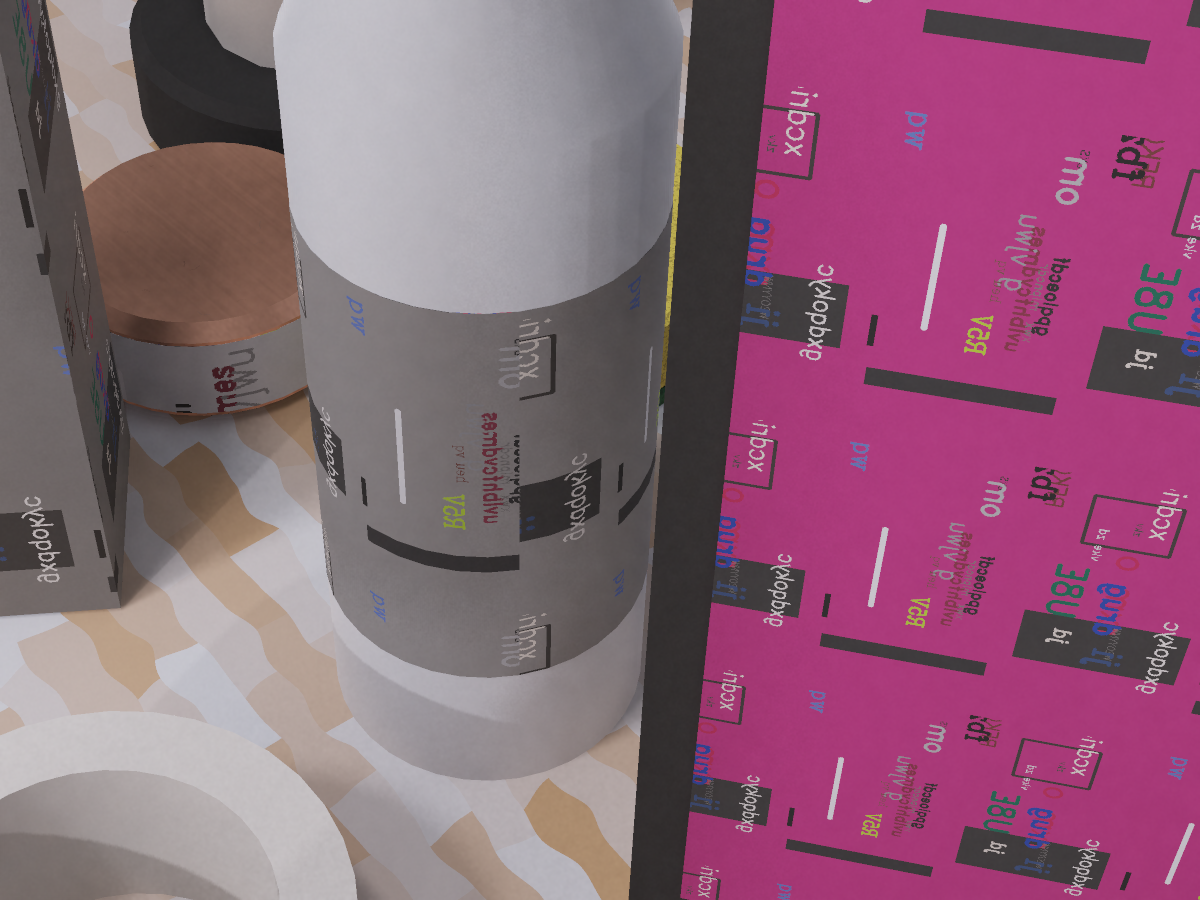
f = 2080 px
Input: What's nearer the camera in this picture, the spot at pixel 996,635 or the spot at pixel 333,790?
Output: the spot at pixel 996,635
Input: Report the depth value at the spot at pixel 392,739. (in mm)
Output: 493 millimeters
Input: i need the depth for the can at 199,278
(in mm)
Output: 561 millimeters
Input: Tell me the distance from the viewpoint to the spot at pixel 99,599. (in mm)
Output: 522 millimeters
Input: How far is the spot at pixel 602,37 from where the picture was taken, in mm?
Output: 360 millimeters
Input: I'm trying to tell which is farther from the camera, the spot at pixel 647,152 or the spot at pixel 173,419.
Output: the spot at pixel 173,419
